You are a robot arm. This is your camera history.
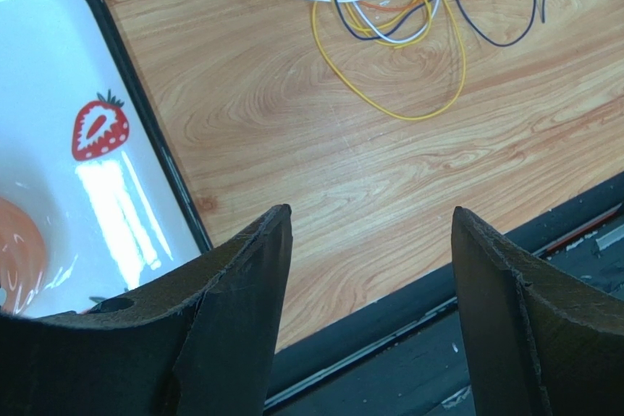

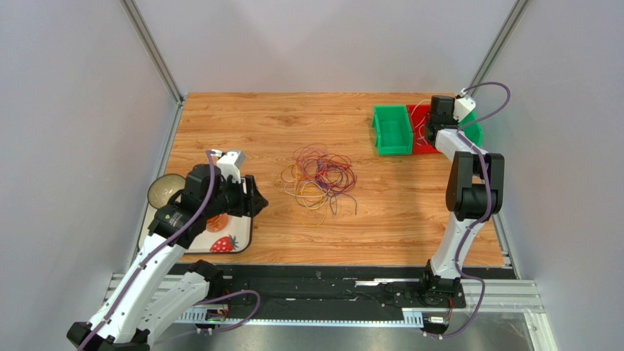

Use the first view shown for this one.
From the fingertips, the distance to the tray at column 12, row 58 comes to 9.9 inches.
